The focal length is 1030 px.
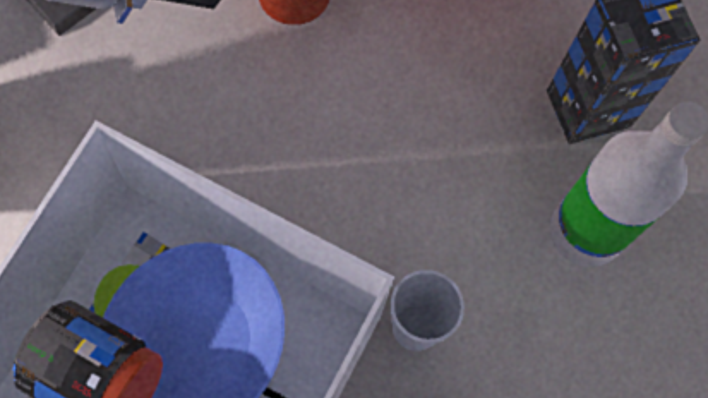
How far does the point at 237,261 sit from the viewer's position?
93.9 cm

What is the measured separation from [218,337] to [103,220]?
0.21m

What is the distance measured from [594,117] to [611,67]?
104mm

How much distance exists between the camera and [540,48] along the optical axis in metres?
1.14

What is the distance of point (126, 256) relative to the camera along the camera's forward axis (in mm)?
1035

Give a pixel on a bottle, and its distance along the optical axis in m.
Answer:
(626, 187), 0.878 m

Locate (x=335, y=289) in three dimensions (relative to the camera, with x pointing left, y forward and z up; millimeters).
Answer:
(19, 1009, -87)

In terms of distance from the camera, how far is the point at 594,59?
97.7cm

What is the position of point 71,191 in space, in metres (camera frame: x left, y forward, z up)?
(0.258, 0.925, 0.007)

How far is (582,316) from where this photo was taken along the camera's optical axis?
3.452ft

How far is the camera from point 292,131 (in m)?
1.10

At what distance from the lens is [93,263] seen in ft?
3.42

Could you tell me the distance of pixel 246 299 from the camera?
3.068 ft
